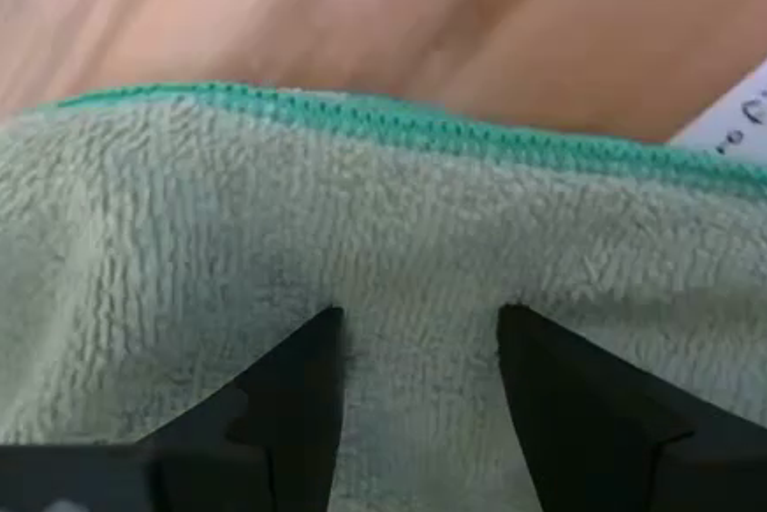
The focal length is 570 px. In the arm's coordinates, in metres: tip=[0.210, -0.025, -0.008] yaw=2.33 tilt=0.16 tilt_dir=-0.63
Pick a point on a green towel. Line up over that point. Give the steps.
Green towel: at (417, 333)
Spot straight below the gripper: (418, 329)
Offset right in the picture ≈ 0.001 m
Offset up in the picture ≈ -0.001 m
Picture right, in the arm's axes = (cos(yaw), sin(yaw)) = (cos(2.33), sin(2.33)) = (-0.688, 0.725)
Picture up, in the arm's axes = (-sin(yaw), cos(yaw)) = (-0.725, -0.688)
Move = offset right × picture right + offset up × picture up = 0.001 × (-0.688, 0.725) + (-0.001) × (-0.725, -0.688) = (0.000, 0.001) m
Target = tip + move = (0.210, -0.025) + (0.000, 0.001) = (0.210, -0.024) m
Length of the move = √(0.000² + 0.001²) = 0.001 m
Lined up to begin with (within 0.02 m)? 0.001 < 0.02, so yes
